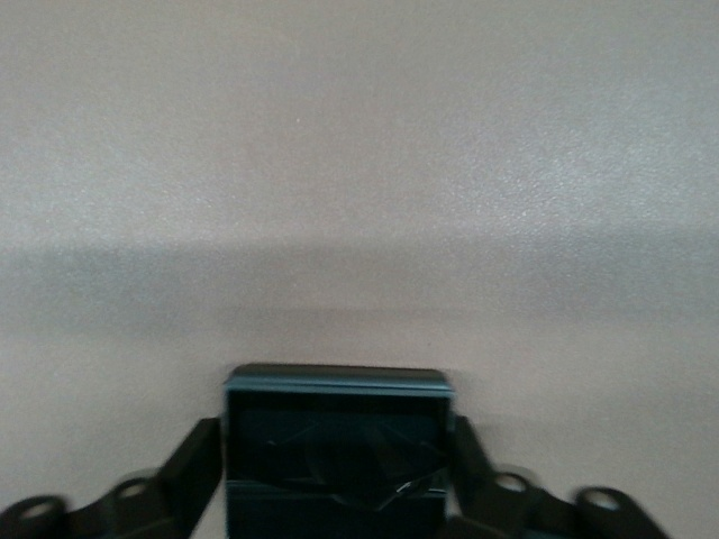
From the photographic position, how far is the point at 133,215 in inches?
5.80

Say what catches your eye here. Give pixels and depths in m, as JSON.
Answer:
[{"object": "black phone", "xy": [336, 450], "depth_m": 0.136}]

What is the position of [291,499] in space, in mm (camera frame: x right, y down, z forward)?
(-22, 72, 137)

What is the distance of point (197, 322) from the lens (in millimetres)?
149

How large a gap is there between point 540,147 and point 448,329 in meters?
0.067

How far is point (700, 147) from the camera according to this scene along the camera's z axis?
0.140 meters

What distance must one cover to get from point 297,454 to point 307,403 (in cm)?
1.7

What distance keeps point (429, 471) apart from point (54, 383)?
0.435 ft

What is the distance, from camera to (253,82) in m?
0.143

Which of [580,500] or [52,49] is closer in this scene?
[580,500]

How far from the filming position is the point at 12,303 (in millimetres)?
151

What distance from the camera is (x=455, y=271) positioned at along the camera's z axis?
14.5 centimetres

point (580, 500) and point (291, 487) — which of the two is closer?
point (580, 500)

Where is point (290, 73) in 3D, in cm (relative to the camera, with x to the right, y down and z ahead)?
(-2.4, -6.5, 14.2)

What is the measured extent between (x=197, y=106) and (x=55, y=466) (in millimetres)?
136

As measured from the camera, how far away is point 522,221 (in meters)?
0.144

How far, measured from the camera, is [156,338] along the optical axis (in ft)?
0.492

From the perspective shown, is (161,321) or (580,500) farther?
(161,321)
